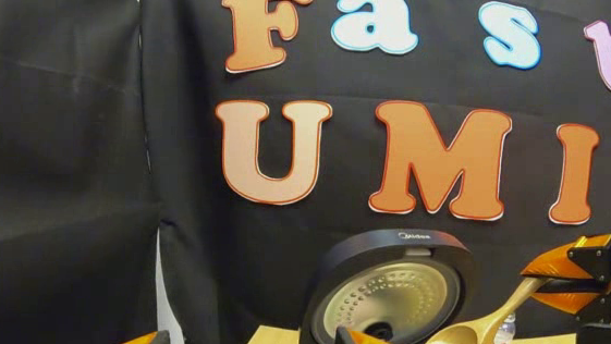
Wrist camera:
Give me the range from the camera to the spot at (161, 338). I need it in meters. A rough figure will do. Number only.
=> 0.13
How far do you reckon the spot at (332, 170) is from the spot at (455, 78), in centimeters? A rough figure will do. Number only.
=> 41
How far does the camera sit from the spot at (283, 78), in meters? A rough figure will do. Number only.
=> 0.84
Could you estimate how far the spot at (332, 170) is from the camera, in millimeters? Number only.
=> 833
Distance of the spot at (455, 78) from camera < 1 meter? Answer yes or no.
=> yes
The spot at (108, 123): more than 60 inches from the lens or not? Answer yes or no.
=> no
